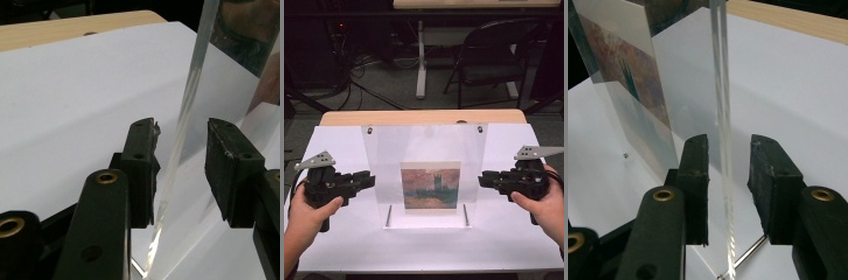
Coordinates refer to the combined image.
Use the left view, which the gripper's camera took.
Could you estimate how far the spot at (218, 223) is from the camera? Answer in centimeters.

30.0

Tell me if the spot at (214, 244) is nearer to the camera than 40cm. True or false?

true

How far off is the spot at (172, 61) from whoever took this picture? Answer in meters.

0.525

